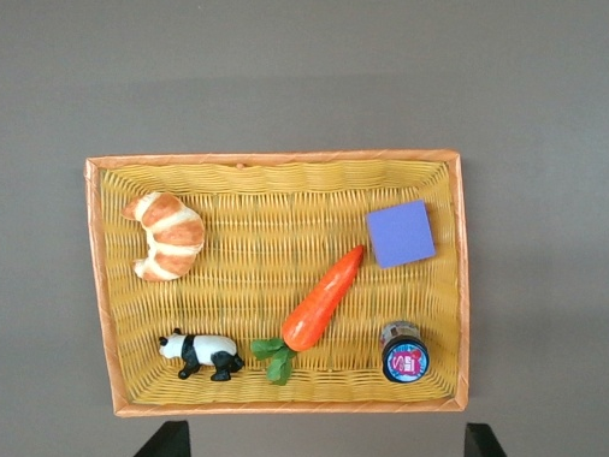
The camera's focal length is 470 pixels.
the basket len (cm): 39
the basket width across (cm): 28
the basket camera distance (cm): 55
